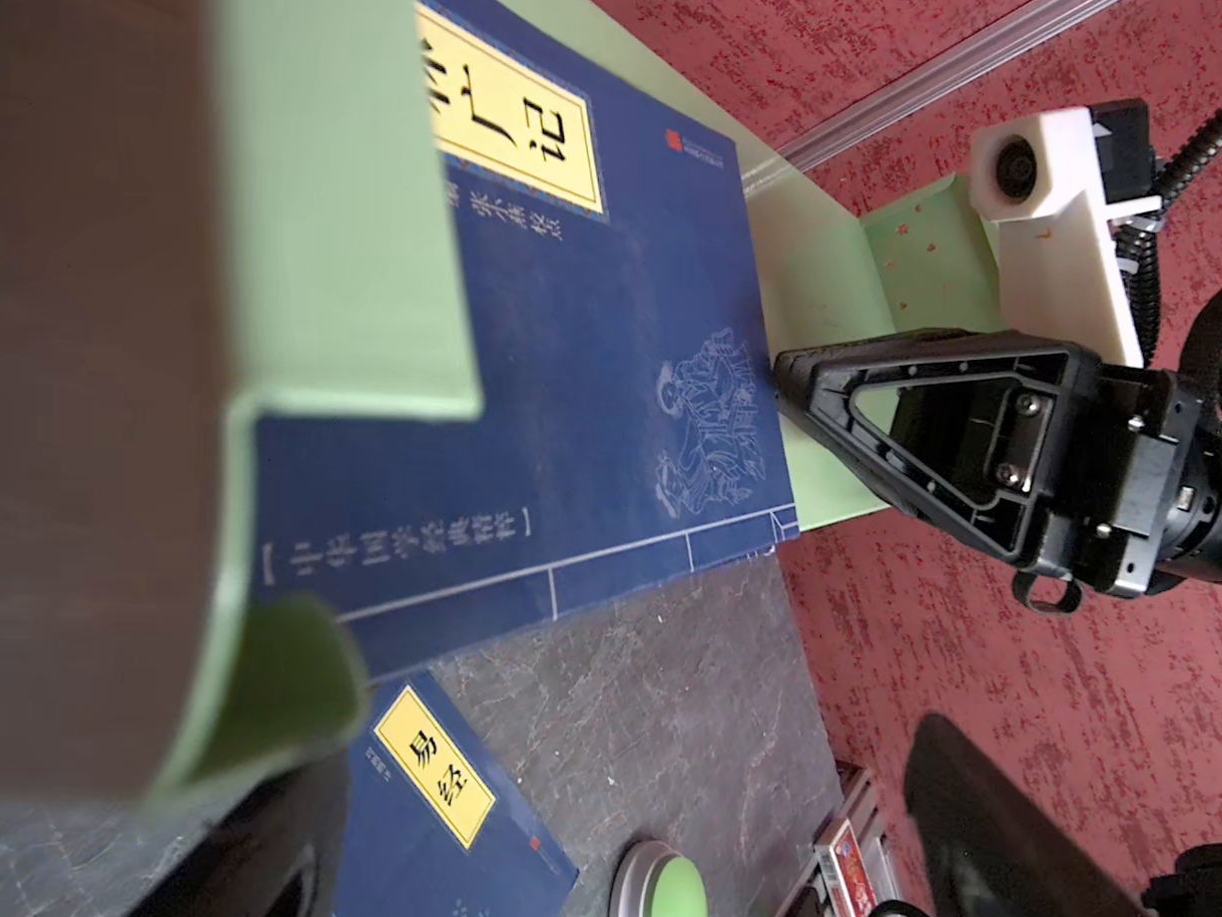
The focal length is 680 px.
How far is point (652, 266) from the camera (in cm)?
18.8
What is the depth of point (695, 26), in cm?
60.3
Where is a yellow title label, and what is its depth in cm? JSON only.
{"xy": [413, 737], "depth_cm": 39.3}
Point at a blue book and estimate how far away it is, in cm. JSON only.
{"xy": [613, 482], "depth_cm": 15.3}
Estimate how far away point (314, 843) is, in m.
0.084
